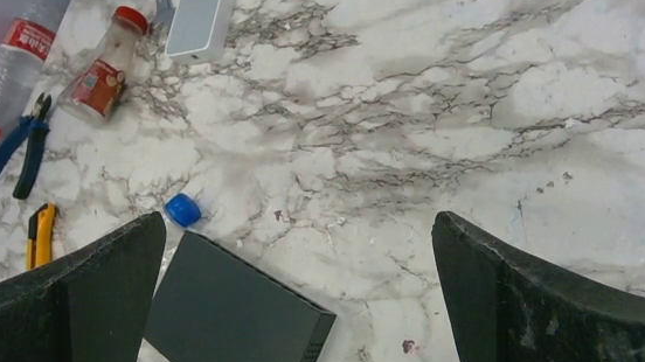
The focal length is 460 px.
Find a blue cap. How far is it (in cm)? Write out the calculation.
Pixel: (182, 208)
Edges: (173, 198), (192, 224)
Apparent span = sqrt((192 - 173)^2 + (224 - 198)^2) = 32 px
True span ≈ 2.9 cm
Distance = focal length * true span / apparent span = 460 * 2.9 / 32 = 41.7 cm
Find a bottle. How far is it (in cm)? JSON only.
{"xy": [19, 61], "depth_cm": 68.1}
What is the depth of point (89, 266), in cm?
10.2
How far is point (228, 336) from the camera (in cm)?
35.7
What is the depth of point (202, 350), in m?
0.365
